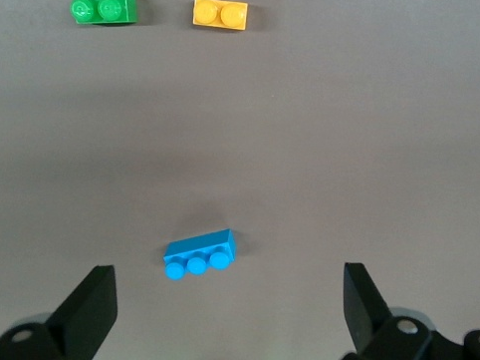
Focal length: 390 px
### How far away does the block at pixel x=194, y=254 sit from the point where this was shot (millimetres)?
approx. 540 mm

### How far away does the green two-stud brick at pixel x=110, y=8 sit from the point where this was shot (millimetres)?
approx. 435 mm

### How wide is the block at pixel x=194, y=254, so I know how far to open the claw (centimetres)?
approx. 5.2 cm

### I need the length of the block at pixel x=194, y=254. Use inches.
approx. 4.0 in

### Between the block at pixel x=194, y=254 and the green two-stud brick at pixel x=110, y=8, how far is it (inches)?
approx. 13.4 in

